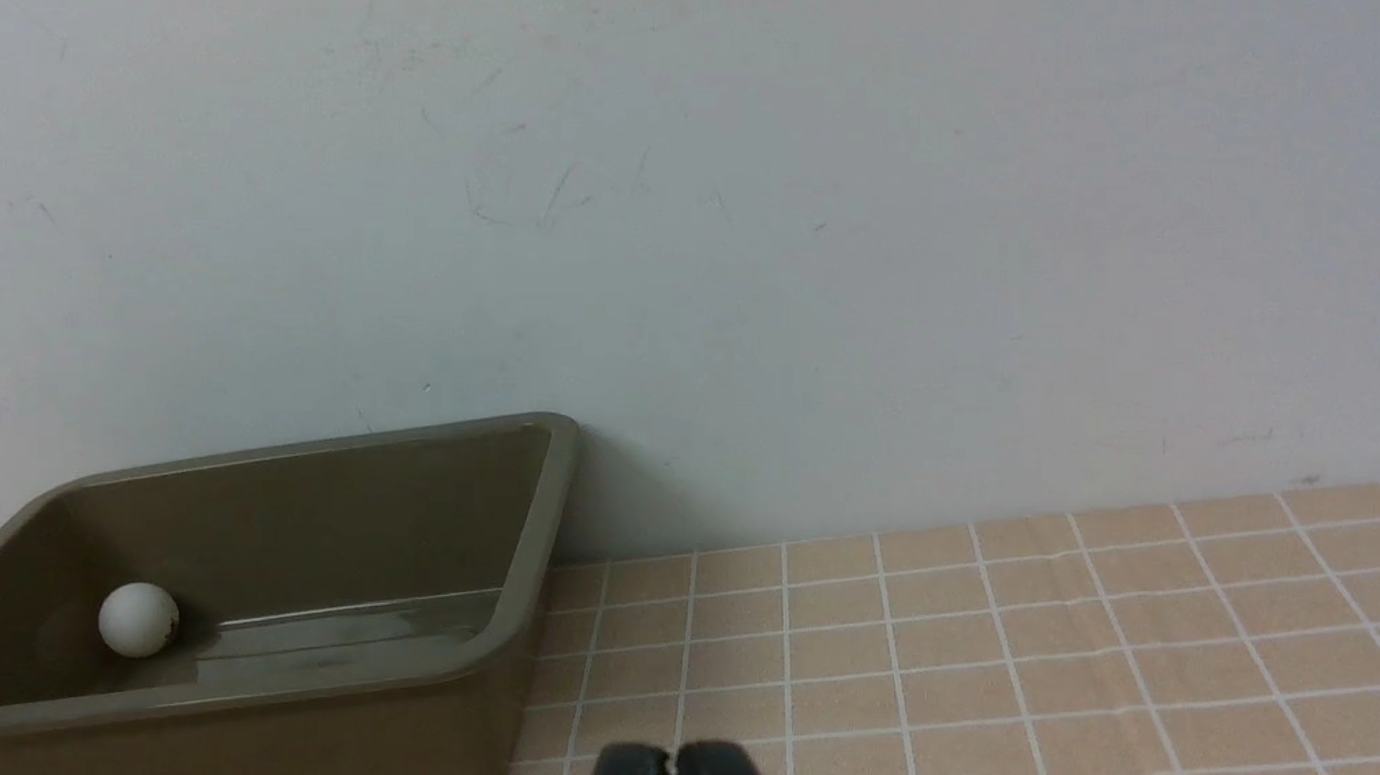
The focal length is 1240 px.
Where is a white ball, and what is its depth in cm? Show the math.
Position in the image: (141, 611)
Opposite edges: (138, 583), (138, 656)
Size in pixels = 656 - 583 = 73 px
Real size ≈ 3.9 cm
Depth = focal length · real size / size in pixels = 1240 · 3.9 / 73 = 66.2 cm
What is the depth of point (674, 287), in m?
0.601
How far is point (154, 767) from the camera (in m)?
0.507
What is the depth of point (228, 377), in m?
0.658
